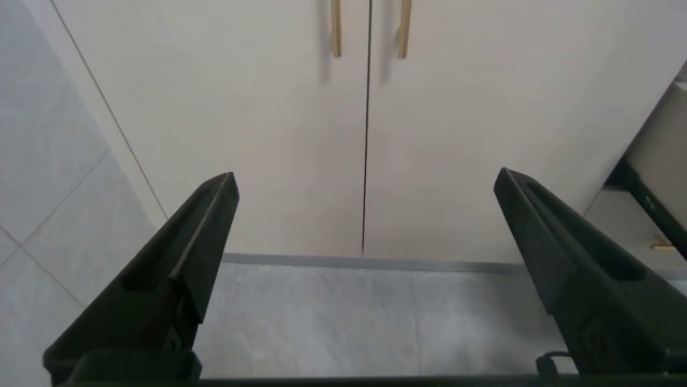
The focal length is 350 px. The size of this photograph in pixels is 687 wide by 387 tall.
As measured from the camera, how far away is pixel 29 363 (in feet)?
1.505

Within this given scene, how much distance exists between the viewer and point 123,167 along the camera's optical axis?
0.599 m

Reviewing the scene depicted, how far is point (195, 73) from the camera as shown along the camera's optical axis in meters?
0.478

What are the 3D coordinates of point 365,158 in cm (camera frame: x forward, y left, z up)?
(56.5, -4.1, 6.9)

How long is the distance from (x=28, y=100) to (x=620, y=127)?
809 mm

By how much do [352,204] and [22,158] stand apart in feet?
1.555

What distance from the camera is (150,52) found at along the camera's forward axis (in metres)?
0.461

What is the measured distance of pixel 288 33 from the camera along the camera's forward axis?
1.430 ft

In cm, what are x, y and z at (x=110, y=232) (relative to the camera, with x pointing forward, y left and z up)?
(58.3, 38.7, -5.3)

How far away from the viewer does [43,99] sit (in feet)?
1.505

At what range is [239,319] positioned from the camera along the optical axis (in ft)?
2.481

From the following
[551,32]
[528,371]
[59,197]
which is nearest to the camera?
[551,32]

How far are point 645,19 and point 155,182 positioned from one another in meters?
0.746

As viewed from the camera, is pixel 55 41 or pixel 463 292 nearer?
pixel 55 41

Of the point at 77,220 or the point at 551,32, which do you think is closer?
the point at 551,32

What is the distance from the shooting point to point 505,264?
80.7cm

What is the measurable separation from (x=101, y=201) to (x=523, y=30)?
2.165 feet

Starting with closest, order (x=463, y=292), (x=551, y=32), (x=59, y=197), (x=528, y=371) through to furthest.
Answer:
(x=551, y=32), (x=59, y=197), (x=528, y=371), (x=463, y=292)

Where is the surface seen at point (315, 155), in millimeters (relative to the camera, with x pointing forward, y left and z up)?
(565, 41, 74)

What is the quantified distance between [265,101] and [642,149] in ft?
1.823

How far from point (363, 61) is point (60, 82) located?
0.422 m

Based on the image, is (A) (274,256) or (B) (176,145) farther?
(A) (274,256)

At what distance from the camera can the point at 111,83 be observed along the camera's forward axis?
0.496m
